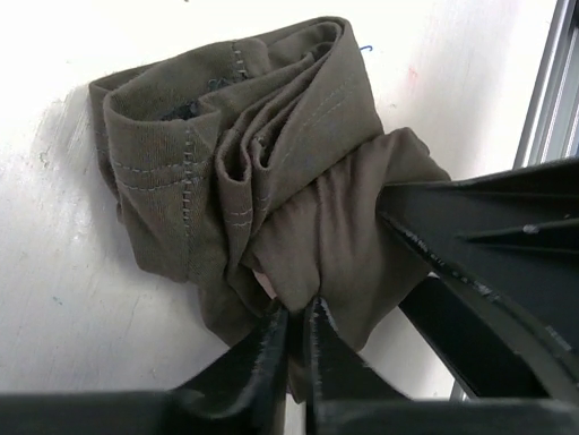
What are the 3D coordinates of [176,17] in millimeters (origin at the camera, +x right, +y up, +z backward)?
(-33, 59, -135)

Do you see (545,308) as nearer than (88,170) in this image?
Yes

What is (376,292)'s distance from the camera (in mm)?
150

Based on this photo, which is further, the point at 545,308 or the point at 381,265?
the point at 381,265

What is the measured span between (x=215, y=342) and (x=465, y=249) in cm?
8.8

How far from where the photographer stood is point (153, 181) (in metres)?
0.118

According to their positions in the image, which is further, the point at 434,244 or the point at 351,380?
the point at 434,244

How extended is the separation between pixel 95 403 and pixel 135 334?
11.1cm

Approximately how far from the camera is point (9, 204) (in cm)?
11.7

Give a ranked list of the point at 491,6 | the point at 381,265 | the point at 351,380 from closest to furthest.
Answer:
the point at 351,380 → the point at 381,265 → the point at 491,6

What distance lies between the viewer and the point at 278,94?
0.136m

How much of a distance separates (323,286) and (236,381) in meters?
0.064

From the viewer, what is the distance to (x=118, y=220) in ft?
0.431

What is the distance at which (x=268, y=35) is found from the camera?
149 mm

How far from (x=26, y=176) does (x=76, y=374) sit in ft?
0.187

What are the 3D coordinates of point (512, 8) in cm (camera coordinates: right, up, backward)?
(12.2, 11.4, -23.2)

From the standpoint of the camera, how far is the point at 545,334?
97mm

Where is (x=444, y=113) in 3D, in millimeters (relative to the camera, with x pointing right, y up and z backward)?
(75, 50, -209)

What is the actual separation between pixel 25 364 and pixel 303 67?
11.7 cm

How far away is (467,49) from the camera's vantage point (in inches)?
8.41

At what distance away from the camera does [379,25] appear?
0.588ft

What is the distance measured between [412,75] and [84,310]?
0.518ft

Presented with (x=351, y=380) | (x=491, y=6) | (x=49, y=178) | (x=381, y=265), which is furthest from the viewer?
(x=491, y=6)
